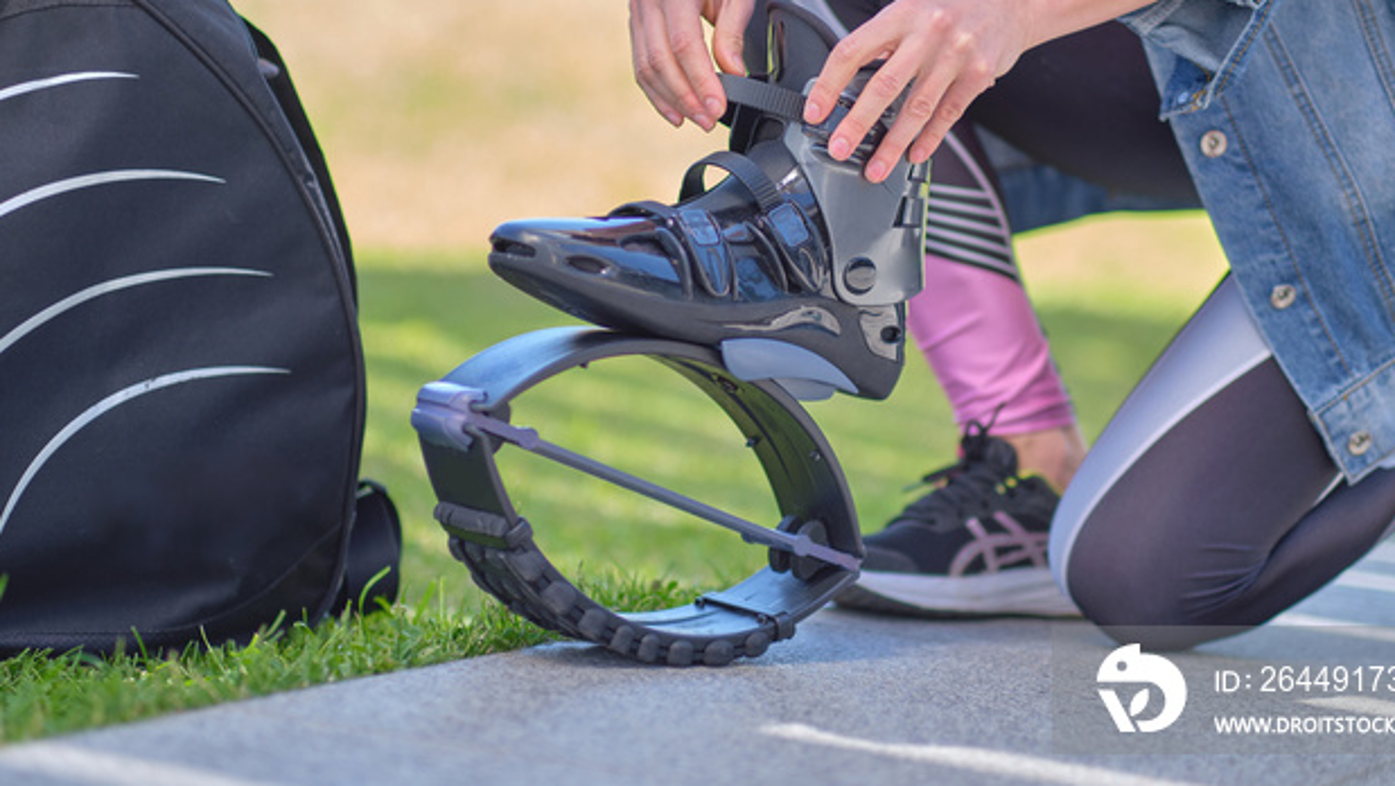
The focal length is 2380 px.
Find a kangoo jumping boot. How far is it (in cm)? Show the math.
Pixel: (755, 242)
Edge pixels: (493, 269), (922, 215)
Size in the image = √((922 - 493)² + (269 - 215)²) = 432 px
True size ≈ 31.0 cm
Distance from the camera = focal length × true size / size in the image = 2380 × 31.0 / 432 = 170.8 cm
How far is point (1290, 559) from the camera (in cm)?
192.1
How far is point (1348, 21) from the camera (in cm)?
190.4
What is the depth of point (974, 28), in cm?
166.3
